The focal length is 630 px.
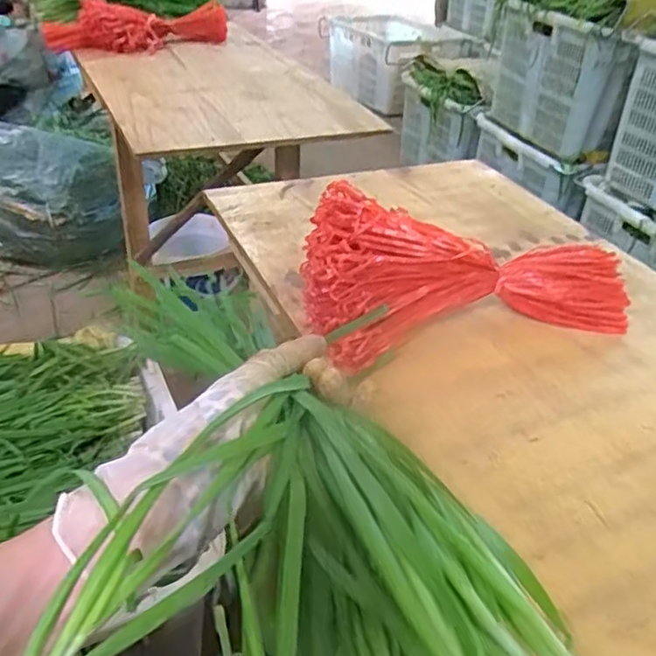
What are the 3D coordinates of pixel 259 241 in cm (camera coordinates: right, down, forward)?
(-8.3, -10.4, 76.1)

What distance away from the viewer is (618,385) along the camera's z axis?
586 millimetres

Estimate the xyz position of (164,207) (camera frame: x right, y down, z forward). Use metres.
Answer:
(-0.525, -0.387, 2.036)

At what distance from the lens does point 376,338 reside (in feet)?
1.88

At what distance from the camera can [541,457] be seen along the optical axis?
1.653 feet

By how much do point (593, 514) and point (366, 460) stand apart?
0.799 feet

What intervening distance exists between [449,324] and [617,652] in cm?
32.7

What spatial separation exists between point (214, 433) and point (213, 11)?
1539 millimetres

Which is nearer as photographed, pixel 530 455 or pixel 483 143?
pixel 530 455

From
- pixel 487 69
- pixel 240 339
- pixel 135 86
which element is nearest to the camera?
pixel 240 339

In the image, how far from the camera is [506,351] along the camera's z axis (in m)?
0.61

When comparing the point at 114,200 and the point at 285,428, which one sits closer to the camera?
the point at 285,428

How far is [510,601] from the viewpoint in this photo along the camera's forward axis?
0.25 meters

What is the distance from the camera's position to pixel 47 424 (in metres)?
0.80

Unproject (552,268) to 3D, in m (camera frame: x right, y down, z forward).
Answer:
(0.233, -0.062, 0.656)

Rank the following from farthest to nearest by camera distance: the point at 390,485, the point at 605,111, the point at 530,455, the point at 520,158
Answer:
the point at 520,158 → the point at 605,111 → the point at 530,455 → the point at 390,485

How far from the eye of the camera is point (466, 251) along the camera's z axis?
2.038 ft

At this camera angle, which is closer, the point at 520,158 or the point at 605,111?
the point at 605,111

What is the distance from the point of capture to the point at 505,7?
1856mm

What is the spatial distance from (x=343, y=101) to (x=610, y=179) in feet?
2.71

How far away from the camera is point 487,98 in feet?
6.88

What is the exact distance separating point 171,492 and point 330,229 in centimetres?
34.1

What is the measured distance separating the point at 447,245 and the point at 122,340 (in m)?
0.56
